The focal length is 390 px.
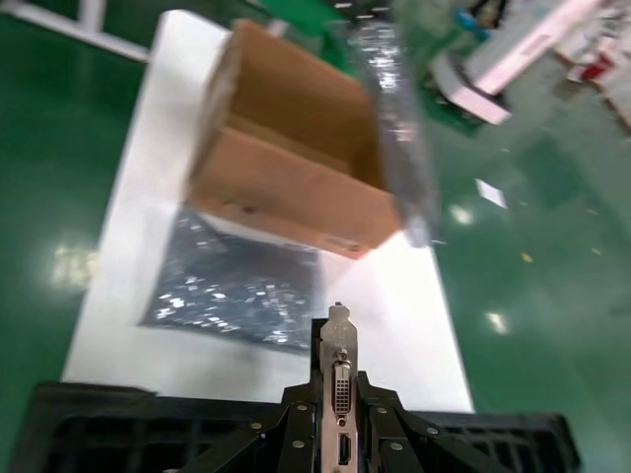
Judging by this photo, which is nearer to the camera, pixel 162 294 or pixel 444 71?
pixel 162 294

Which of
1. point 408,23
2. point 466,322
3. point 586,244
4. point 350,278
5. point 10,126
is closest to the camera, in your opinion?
point 350,278

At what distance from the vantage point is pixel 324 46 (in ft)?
5.010

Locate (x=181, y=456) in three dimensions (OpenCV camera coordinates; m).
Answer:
(-0.103, 0.165, 0.290)

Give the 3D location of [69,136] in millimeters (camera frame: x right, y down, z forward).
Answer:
(-824, -341, 1271)

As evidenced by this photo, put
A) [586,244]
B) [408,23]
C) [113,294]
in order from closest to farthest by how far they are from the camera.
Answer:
1. [113,294]
2. [586,244]
3. [408,23]

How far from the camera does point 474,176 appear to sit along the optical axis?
9.307 feet

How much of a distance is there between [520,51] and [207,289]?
3110 mm

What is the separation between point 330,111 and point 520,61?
2.821 metres

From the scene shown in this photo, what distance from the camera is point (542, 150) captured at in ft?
13.219

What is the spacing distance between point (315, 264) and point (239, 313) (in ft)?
0.491

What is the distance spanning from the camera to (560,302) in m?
2.607

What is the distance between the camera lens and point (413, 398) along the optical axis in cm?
58.3

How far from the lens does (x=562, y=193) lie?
3.711 metres

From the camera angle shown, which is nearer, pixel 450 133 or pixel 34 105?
pixel 34 105

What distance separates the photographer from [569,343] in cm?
240.3

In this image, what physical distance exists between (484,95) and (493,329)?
190.1 cm

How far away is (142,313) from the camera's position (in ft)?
1.455

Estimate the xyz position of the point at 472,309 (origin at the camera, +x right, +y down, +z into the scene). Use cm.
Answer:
(81.7, 37.3, 202.9)

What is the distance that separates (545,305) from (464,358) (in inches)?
40.50

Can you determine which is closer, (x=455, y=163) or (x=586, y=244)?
(x=455, y=163)

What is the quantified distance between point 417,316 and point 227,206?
1.248 ft

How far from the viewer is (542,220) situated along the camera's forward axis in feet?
10.254
